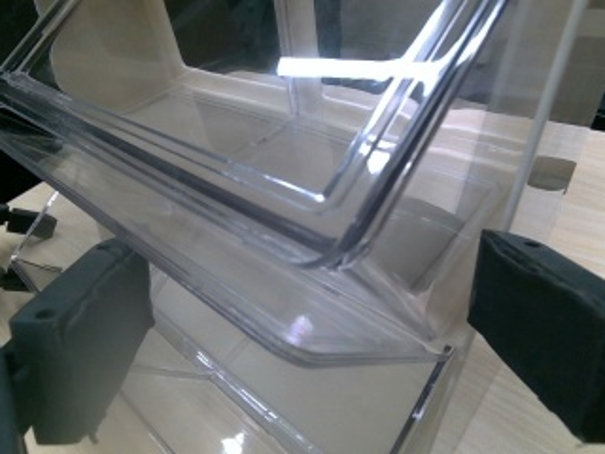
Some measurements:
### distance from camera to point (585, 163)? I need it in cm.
It's 38.3 centimeters away.

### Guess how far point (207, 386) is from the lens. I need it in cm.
It's 26.4 centimeters away.

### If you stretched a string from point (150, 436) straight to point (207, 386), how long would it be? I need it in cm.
Around 4.3 centimeters.

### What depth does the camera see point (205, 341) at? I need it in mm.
Close to 288 millimeters.

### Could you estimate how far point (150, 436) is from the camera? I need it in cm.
24.4 centimeters or so.

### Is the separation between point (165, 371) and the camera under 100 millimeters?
no

